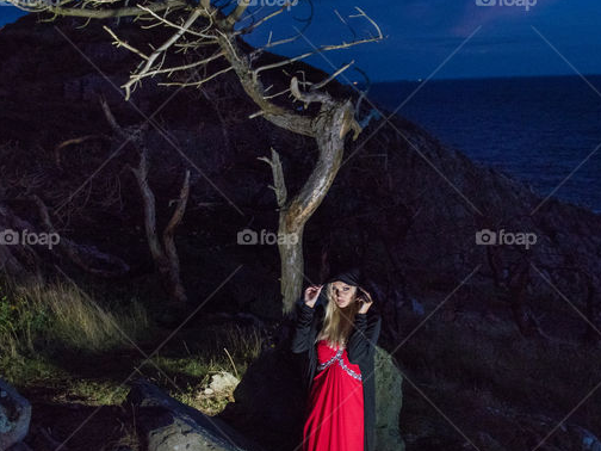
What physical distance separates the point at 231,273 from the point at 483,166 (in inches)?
552

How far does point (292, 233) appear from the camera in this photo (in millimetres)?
6849

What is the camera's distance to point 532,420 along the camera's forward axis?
8.27 m

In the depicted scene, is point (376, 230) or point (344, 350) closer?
point (344, 350)

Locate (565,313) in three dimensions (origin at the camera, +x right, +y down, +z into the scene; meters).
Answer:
(7.71, 2.60, 18.55)

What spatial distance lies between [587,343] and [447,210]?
6.48 metres

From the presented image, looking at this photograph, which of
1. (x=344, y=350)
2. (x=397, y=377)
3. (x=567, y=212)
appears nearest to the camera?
(x=344, y=350)

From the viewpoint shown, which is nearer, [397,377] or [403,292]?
[397,377]

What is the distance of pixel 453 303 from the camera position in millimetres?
16838

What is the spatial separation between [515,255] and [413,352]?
1282cm

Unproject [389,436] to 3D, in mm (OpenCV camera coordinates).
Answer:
(924, 2221, 6412)

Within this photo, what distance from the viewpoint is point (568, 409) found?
1033 centimetres

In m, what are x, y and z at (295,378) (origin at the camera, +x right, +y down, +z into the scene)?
(-0.07, 1.68, 6.62)

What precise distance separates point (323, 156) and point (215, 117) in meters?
11.6

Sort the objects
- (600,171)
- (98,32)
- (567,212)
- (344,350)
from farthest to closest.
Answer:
1. (600,171)
2. (567,212)
3. (98,32)
4. (344,350)

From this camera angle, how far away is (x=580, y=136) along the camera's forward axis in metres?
75.3

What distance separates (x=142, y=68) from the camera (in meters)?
5.67

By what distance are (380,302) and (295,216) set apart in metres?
7.09

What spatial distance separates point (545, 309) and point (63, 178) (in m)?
14.0

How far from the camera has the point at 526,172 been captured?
174 ft

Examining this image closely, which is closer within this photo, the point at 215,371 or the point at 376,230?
the point at 215,371

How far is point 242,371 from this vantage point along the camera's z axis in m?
7.44

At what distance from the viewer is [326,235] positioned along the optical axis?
1549cm
